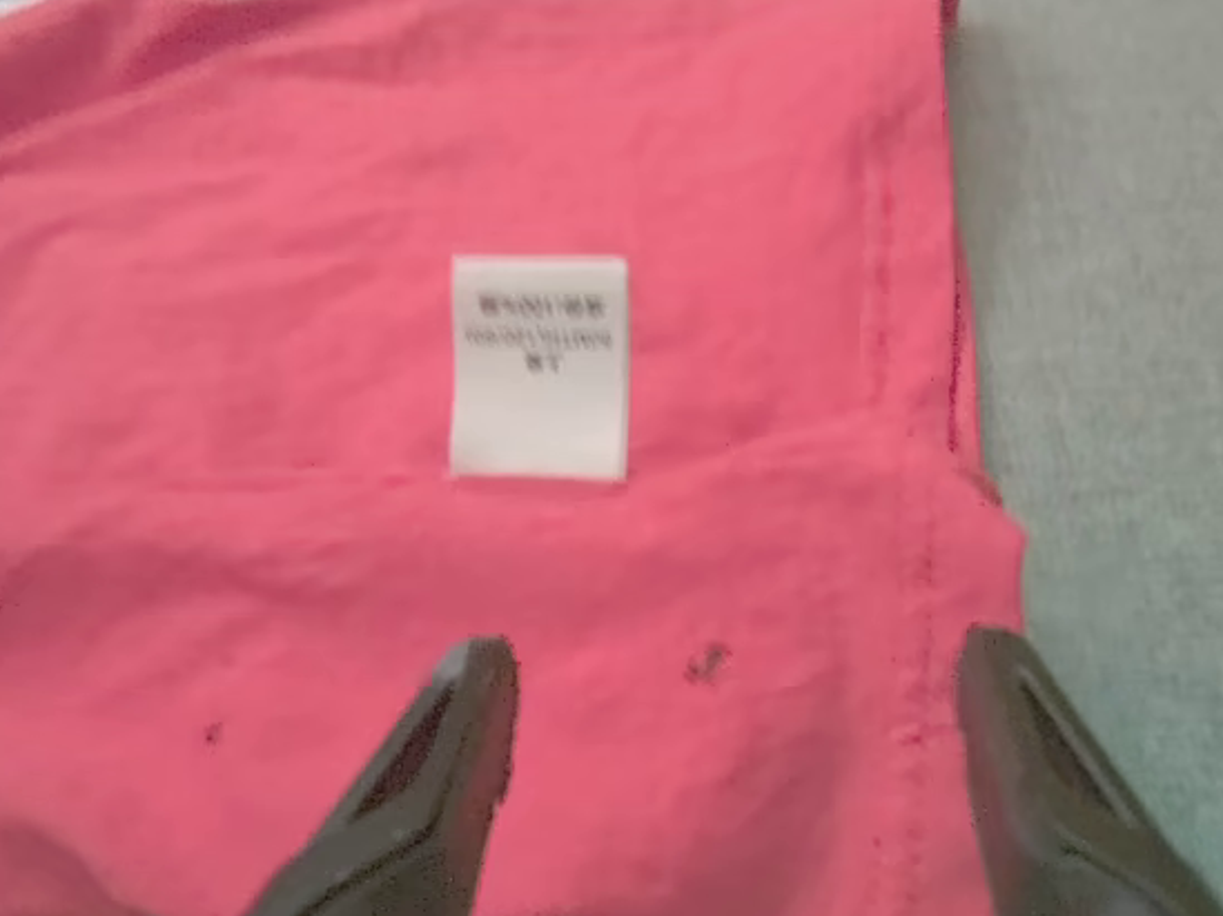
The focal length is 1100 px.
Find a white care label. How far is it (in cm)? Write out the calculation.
Pixel: (533, 304)
Opposite edges: (539, 474), (542, 256)
Apparent span = √((542 - 539)² + (474 - 256)²) = 218 px
True span ≈ 3.3 cm
Depth = focal length · true span / apparent span = 1100 · 3.3 / 218 = 16.7 cm
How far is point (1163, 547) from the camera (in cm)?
17.2
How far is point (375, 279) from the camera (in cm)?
21.5
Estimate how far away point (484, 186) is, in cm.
23.3
